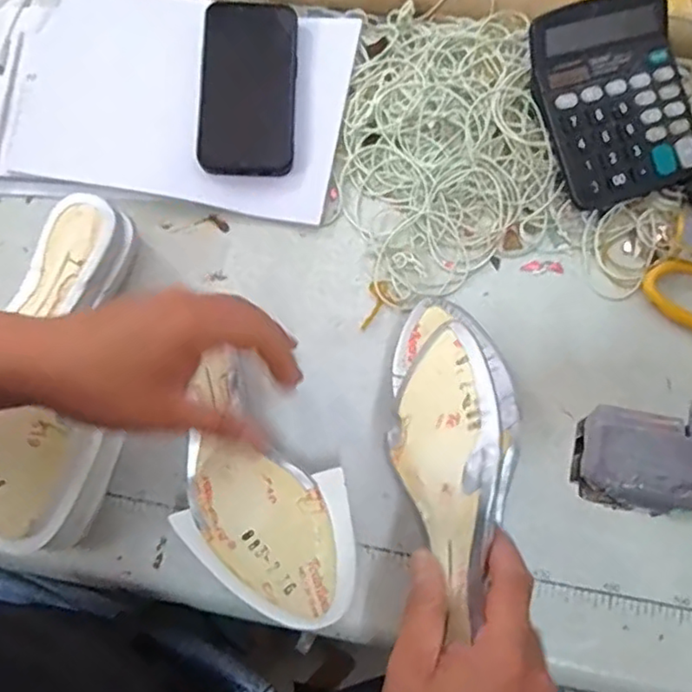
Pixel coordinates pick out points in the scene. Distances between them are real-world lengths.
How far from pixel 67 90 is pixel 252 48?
0.170 m

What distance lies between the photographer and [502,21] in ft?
1.726

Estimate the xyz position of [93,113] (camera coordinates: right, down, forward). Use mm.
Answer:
(-217, -199, 584)

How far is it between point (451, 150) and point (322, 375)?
0.674 ft

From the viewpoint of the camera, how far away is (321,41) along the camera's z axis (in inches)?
21.83

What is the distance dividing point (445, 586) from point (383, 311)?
0.707 ft

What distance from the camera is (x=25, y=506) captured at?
0.422m

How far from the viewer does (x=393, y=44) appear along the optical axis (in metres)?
0.542

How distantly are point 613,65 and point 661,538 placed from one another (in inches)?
13.94

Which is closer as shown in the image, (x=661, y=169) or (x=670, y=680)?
(x=670, y=680)

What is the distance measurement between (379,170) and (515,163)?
0.350 feet

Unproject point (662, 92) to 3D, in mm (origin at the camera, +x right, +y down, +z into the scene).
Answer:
(243, -193, 488)

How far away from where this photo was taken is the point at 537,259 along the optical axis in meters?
0.498

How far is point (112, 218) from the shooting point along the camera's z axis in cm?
48.4

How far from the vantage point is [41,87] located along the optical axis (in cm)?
57.0

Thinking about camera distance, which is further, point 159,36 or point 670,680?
point 159,36

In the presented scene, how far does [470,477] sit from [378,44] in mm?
379

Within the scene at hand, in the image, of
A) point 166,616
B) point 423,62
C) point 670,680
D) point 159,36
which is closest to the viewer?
point 670,680

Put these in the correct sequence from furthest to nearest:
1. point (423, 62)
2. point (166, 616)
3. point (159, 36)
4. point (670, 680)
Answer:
point (159, 36) > point (423, 62) > point (166, 616) > point (670, 680)

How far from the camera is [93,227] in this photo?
480 millimetres

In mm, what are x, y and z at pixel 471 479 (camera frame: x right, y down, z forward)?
(72, 77, 356)

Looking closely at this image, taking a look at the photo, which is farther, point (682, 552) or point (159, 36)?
point (159, 36)

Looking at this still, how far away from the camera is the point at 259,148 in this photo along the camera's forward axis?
52.4cm
